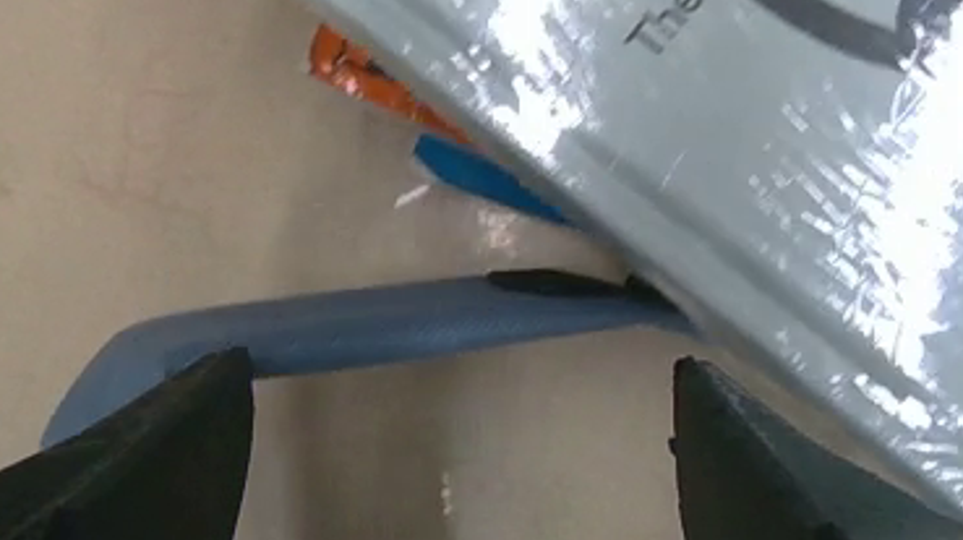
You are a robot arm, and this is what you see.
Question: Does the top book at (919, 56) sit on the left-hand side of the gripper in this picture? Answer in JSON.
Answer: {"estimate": false}

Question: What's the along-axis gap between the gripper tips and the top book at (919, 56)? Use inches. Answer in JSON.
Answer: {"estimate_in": 1.4}

